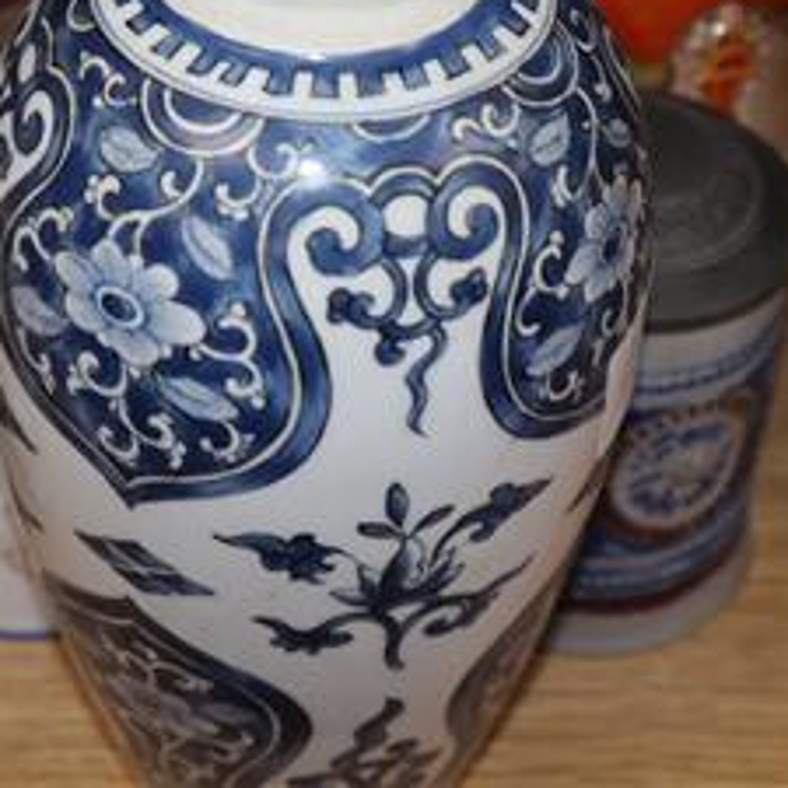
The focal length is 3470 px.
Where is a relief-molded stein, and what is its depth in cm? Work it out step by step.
Pixel: (695, 390)
Edge pixels: (632, 649), (737, 124)
Size in the image = sqrt((737 - 632)^2 + (649 - 124)^2) = 535 px
Actual size ≈ 11.9 cm
Distance from the camera = focal length * actual size / size in the image = 3470 * 11.9 / 535 = 77.2 cm
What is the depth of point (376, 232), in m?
0.643
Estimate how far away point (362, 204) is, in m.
0.643
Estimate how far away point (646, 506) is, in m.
0.780
